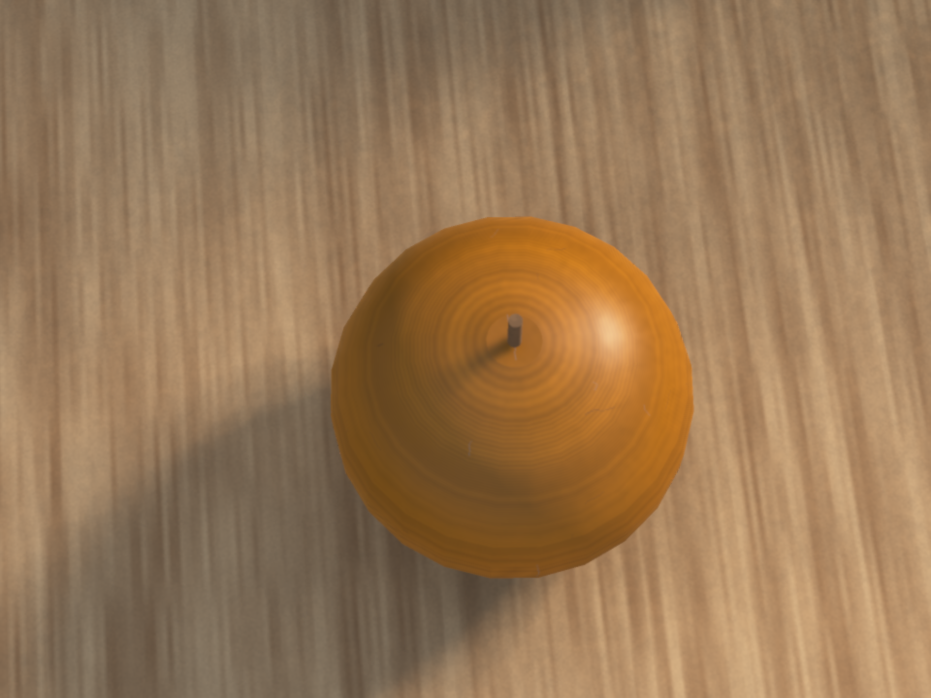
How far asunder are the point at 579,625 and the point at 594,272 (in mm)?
78

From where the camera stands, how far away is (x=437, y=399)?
36.5 centimetres

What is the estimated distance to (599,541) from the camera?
14.95 inches

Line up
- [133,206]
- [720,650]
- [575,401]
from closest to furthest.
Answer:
[575,401] → [720,650] → [133,206]

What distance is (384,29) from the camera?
1.504 feet

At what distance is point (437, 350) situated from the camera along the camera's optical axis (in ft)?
1.20

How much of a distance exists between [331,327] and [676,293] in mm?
73

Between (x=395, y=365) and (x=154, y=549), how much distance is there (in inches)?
3.12

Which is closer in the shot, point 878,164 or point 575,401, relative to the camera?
point 575,401

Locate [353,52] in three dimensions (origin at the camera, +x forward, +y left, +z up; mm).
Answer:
(456, 25, 65)

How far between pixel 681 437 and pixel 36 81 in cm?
16.9

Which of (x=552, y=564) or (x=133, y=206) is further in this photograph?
(x=133, y=206)

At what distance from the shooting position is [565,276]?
0.37 metres

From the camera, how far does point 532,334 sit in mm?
366

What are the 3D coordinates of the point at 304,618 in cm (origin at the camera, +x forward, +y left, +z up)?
(41.4, 3.2, -5.4)

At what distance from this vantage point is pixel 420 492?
0.37 metres

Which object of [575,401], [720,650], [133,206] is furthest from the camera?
[133,206]

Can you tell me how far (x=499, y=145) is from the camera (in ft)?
1.47

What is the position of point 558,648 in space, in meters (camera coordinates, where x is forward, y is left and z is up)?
(0.411, -0.018, -0.059)

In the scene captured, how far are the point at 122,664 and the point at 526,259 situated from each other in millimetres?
117

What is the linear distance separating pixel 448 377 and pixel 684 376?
0.05 m

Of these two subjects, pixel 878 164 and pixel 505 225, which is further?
pixel 878 164

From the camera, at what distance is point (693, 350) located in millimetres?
433
